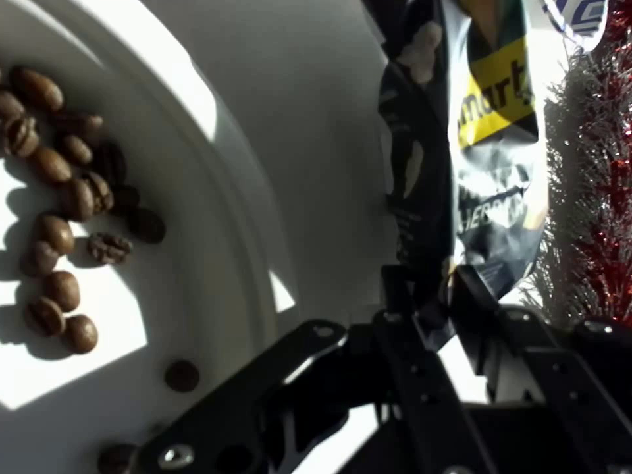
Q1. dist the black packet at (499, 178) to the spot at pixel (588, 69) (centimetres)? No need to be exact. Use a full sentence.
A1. The vector from the black packet at (499, 178) to the spot at pixel (588, 69) has a length of 30 cm.

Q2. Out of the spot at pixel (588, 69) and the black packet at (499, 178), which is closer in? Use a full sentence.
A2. Of the spot at pixel (588, 69) and the black packet at (499, 178), nearest the camera position is the black packet at (499, 178).

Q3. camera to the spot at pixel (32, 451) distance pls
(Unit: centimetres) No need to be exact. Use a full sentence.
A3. The spot at pixel (32, 451) lies at roughly 11 cm from the camera.

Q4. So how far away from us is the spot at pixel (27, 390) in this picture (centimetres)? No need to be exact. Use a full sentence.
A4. The z-distance from the camera to the spot at pixel (27, 390) is 11 cm.

